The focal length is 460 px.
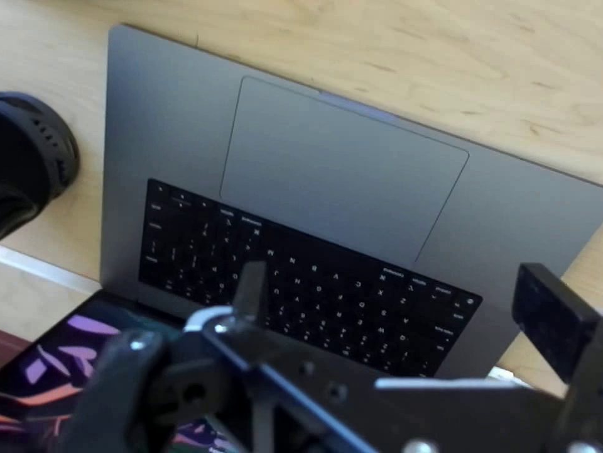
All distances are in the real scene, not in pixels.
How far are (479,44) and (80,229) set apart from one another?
360 mm

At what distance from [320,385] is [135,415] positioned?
3.5 centimetres

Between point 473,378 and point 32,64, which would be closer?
point 32,64

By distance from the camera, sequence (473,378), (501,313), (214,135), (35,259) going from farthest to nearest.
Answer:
(35,259) > (473,378) > (501,313) > (214,135)

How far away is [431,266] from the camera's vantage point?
1.162 feet

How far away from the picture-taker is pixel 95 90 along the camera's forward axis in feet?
1.15

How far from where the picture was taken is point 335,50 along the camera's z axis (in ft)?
0.97

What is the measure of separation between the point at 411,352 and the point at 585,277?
0.15m

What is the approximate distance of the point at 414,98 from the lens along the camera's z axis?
30.1cm

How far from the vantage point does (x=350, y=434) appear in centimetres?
7.3

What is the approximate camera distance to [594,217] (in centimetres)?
30.7

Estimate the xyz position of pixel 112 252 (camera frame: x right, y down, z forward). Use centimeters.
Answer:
(-17.1, 2.4, 41.7)

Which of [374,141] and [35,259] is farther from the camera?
[35,259]

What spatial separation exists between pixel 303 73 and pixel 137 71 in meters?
0.12

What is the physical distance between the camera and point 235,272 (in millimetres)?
399

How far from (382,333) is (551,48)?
0.808 feet

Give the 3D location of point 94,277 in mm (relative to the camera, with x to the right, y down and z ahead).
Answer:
(-202, 50, 450)

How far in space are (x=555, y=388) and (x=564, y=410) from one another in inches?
15.17

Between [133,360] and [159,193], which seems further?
[159,193]

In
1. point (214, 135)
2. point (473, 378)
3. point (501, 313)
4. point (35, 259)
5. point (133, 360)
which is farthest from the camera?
point (35, 259)

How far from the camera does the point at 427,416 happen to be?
0.271 ft

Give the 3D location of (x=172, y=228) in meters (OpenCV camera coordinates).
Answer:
(-0.109, 0.001, 0.389)

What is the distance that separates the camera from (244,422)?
0.11 m
